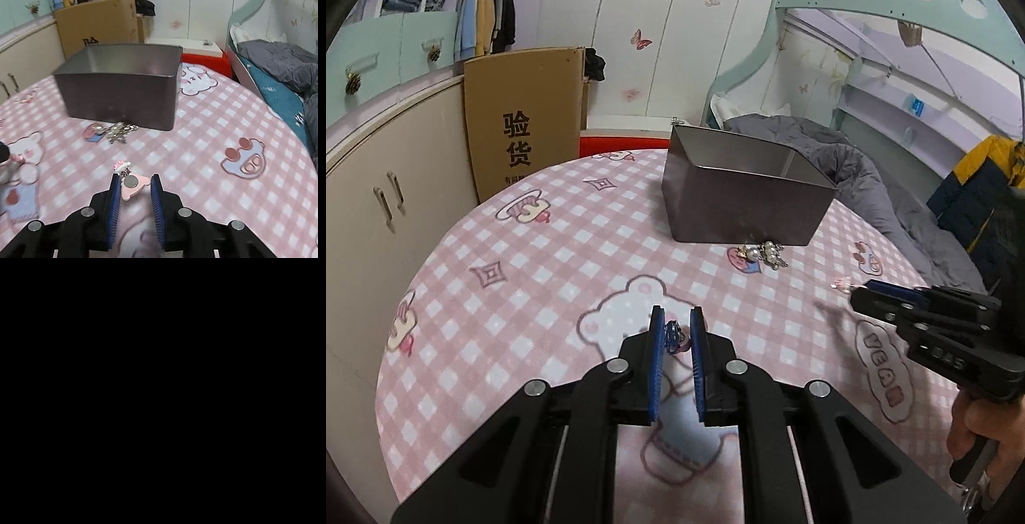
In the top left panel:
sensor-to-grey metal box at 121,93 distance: 172 millimetres.
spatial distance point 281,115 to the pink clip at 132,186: 843 millimetres.
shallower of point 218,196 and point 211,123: Point 218,196.
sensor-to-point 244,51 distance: 1123 millimetres.
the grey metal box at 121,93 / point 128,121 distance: 39 millimetres.
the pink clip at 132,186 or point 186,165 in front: The pink clip at 132,186.
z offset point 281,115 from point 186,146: 506 millimetres.
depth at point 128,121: 199 millimetres.
